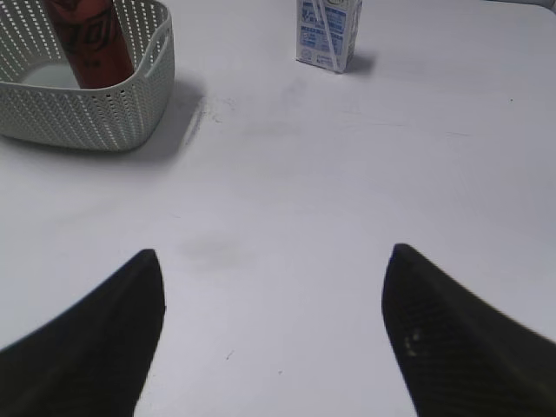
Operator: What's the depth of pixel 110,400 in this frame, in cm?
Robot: 8.4 cm
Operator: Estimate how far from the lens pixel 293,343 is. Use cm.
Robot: 30.3 cm
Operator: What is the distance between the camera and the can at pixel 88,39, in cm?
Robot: 35.6 cm
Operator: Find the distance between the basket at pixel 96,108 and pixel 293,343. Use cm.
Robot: 24.2 cm
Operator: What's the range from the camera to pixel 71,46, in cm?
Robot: 36.0 cm
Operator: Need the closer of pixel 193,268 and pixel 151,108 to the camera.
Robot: pixel 193,268
